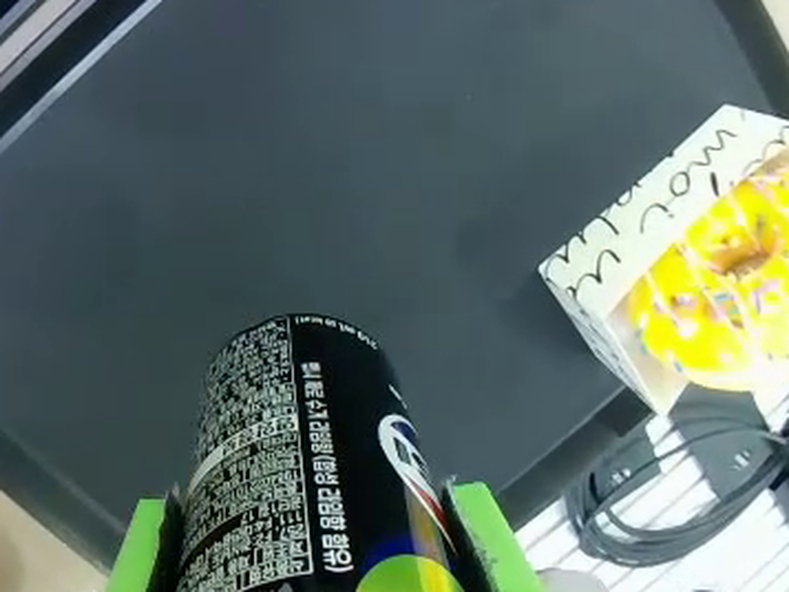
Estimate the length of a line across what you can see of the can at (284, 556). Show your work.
Actual size ≈ 4.2 cm
Edge pixels: (181, 561), (451, 550)
Size in pixels = √((451 − 181)² + (561 − 550)²) = 270 px
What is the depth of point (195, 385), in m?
0.30
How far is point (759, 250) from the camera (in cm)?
23.6
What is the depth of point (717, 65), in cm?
27.5
